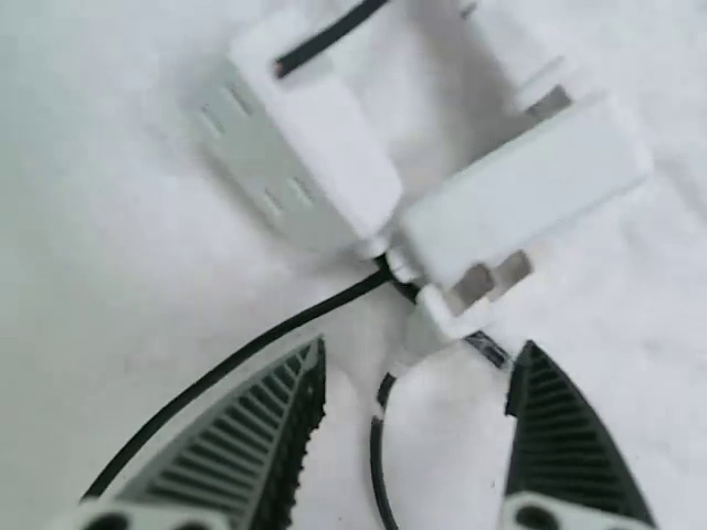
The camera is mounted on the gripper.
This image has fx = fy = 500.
(1) What's nearer the camera in this picture, the spot at <589, 424> or the outlet block at <304, 145>?
Solution: spot at <589, 424>
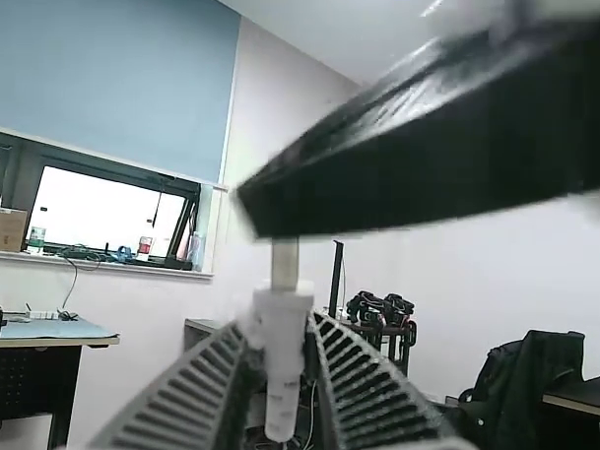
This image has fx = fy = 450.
(2) What's nearer the camera in this picture, the spot at <94, 305> or the white plug at <281, 382>?
Solution: white plug at <281, 382>
